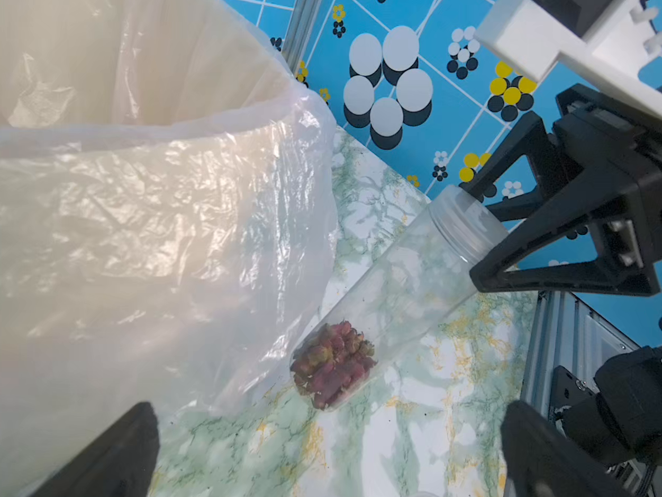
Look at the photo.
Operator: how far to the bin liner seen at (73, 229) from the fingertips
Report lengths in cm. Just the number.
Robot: 7.9
